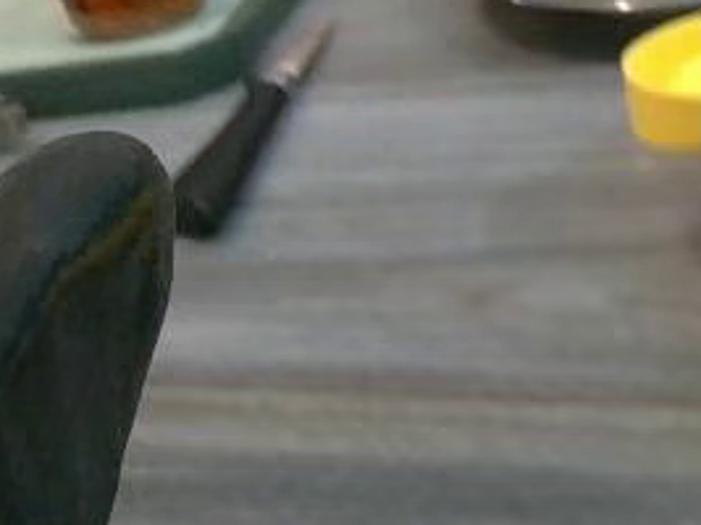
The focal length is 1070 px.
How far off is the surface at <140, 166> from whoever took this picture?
about 9.3 centimetres
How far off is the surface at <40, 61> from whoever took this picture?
about 45.9 centimetres
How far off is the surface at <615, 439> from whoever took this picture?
about 22.9 centimetres
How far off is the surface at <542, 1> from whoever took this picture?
about 38.3 centimetres
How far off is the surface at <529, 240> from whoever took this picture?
about 29.7 centimetres
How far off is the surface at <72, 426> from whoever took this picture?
about 7.9 centimetres
